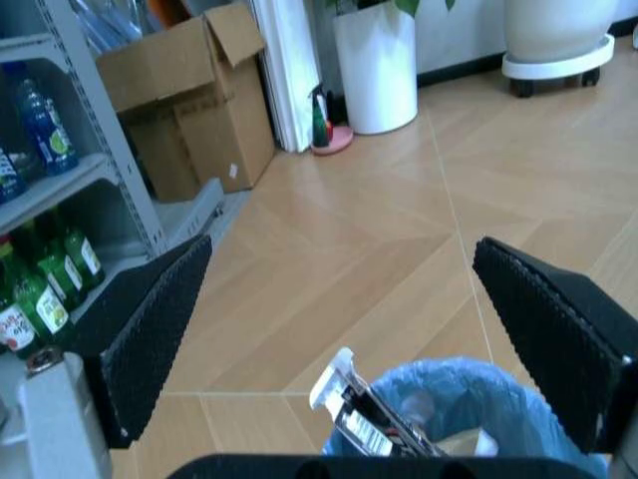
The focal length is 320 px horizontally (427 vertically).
In camera coordinates, the wrapper near (364, 419) has a depth of 28.2 cm.
Seen from the camera, the blue bag near (459, 394) lies at a depth of 31.3 cm.
Judging by eye, the point at (337, 71) is 182.8 cm from the camera.
The segment joining the point at (307, 188) and the point at (485, 166) has a length of 64.4 cm.
The camera is separated from the point at (270, 338) by 77.5 cm.
In this image, the depth of the point at (542, 443) is roughly 26.2 cm.
The distance from the wrapper near (364, 419) to the point at (542, 443) is 14.4 cm.
Looking through the camera, the point at (307, 188) is about 130.2 cm away.
